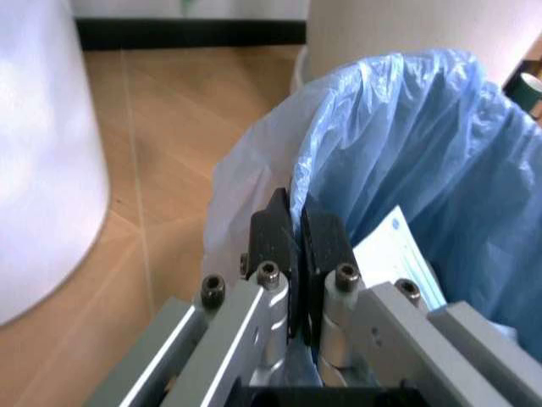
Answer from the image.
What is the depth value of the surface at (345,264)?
Maybe 8.9 cm.
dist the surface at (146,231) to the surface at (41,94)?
Estimated: 23.3 cm.
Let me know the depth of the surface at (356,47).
That's 45.6 cm.
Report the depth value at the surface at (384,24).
That's 41.3 cm.
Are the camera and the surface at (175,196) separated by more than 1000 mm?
No
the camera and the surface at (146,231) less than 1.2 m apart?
Yes
